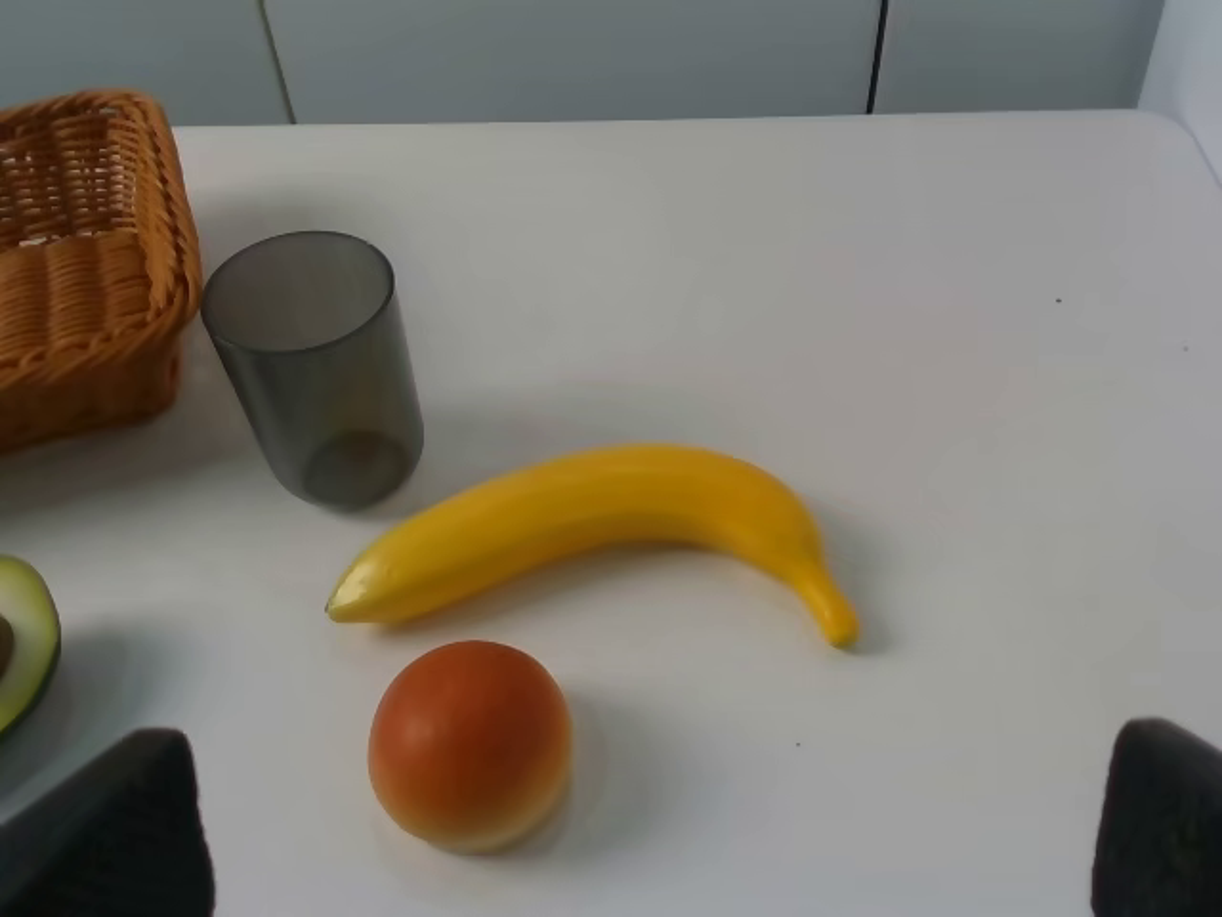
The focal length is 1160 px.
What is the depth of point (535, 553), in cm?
44.0
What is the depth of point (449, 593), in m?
0.431
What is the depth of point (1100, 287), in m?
0.566
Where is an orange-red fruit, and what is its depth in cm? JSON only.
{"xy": [472, 740], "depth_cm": 35.5}
